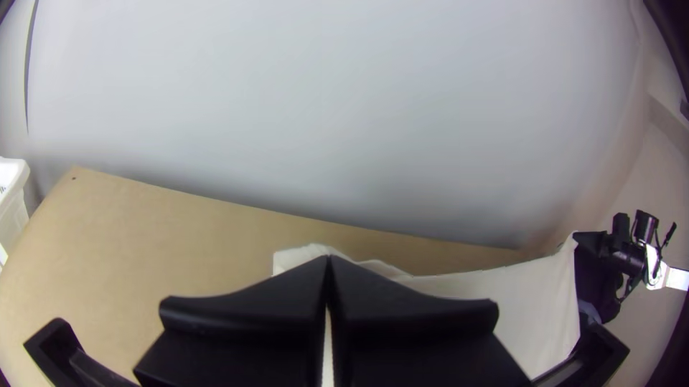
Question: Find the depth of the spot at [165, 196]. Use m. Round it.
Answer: The camera is 0.25 metres from the spot at [165, 196].

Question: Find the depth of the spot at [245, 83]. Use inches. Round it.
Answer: Somewhere near 12 inches.

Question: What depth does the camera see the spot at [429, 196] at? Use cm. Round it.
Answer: Roughly 47 centimetres.

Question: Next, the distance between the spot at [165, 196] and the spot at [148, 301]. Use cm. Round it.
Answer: Close to 14 centimetres.

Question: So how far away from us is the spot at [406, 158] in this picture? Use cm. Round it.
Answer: Roughly 41 centimetres.

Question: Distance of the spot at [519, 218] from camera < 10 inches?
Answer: No

